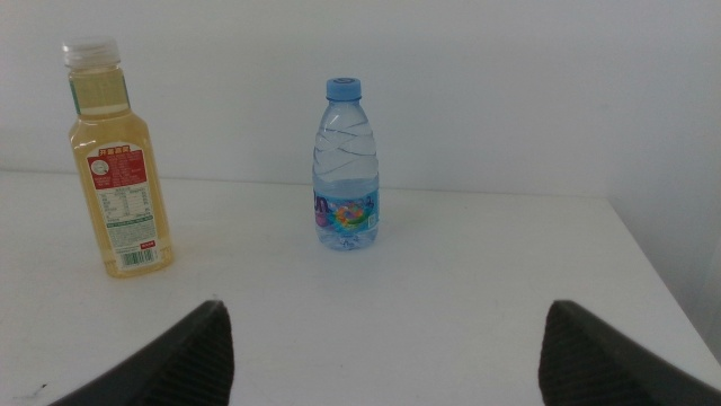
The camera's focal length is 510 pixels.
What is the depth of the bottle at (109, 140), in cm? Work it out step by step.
Real size ≈ 20.4 cm
Edges: (86, 38), (140, 273)
Size in the image = sqrt((140 - 86)^2 + (273 - 38)^2) = 241 px
Distance = focal length * real size / size in the image = 510 * 20.4 / 241 = 43.2 cm
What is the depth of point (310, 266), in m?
0.485
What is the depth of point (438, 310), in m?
0.425
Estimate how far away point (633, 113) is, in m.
0.569
